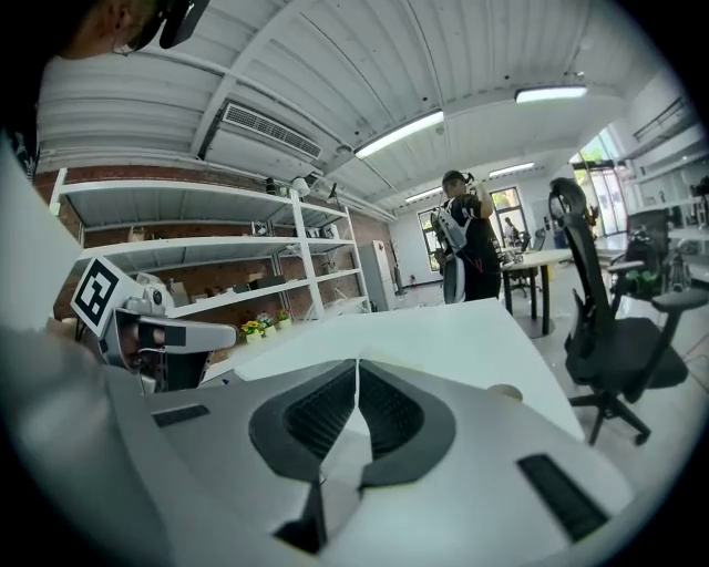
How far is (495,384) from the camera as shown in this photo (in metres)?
0.193

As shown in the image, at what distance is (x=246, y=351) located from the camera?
3.481 feet

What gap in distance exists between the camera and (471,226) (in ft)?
3.803

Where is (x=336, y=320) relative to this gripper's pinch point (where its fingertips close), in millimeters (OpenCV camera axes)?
(-104, 166, 769)

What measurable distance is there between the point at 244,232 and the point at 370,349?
1.963 m

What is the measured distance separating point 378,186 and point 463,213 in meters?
3.124

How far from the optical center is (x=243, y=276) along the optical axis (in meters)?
1.636

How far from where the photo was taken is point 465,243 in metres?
1.214

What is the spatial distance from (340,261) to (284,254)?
4.268ft

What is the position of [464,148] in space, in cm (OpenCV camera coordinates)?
(210.7, -256.3, 244.0)

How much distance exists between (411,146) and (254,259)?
3048mm

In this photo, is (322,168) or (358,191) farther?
(358,191)

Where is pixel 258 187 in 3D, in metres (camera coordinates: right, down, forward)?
(-1.330, -1.245, 1.908)

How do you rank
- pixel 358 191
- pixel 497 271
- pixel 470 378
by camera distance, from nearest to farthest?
pixel 470 378, pixel 497 271, pixel 358 191

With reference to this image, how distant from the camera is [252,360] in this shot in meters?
0.530

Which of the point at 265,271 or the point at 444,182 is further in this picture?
the point at 265,271

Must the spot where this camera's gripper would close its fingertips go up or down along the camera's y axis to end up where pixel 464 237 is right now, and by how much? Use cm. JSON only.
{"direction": "up", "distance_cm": 39.7}

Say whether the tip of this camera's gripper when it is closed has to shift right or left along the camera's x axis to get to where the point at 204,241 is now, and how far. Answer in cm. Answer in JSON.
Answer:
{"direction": "left", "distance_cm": 102.4}

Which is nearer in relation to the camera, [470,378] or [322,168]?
[470,378]

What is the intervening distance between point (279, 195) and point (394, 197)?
387.9cm

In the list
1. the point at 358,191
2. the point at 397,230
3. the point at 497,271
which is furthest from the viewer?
the point at 397,230

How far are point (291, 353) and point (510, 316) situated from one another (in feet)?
2.320

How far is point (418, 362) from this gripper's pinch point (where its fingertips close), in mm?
299

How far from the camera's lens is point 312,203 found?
277.5cm

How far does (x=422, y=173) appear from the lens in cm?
335.8

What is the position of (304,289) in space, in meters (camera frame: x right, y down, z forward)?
(-0.754, 0.142, 2.317)

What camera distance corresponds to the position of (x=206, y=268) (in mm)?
1316
